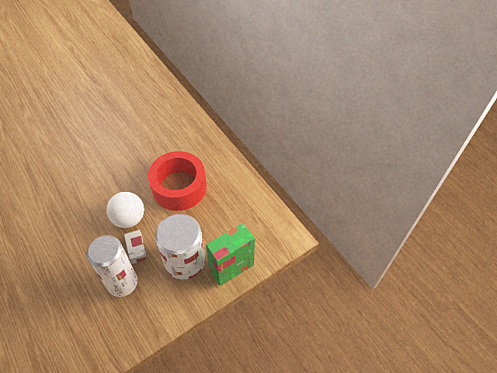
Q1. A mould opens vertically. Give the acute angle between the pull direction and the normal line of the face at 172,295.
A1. 0 deg

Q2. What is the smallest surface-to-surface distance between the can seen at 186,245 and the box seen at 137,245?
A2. 3cm

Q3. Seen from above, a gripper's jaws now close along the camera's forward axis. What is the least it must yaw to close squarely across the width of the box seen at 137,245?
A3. 71 deg

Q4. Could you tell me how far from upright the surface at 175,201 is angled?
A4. 0 deg

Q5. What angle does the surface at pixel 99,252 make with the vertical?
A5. 90 deg

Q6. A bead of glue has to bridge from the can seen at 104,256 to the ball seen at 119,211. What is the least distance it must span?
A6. 7cm

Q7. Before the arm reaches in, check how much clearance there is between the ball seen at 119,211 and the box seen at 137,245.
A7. 1cm

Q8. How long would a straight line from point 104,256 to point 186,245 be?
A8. 12cm

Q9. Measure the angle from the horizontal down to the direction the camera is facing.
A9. 56 deg

